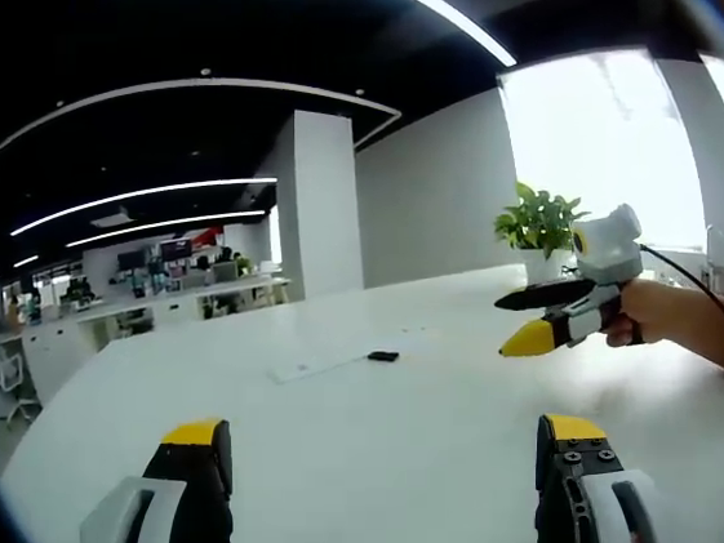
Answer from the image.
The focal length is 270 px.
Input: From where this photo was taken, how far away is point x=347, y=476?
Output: Approximately 144 millimetres.
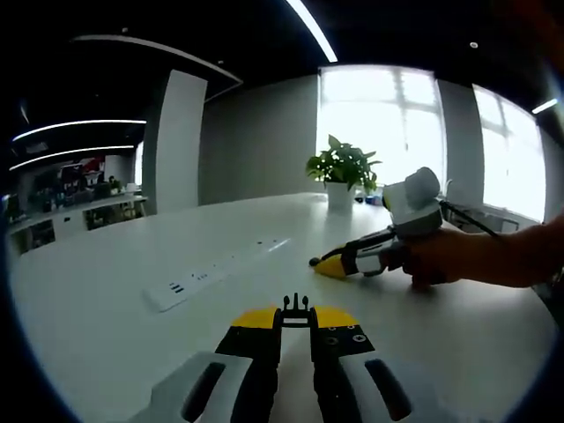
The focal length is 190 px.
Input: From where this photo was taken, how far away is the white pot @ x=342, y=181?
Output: Approximately 824 millimetres.
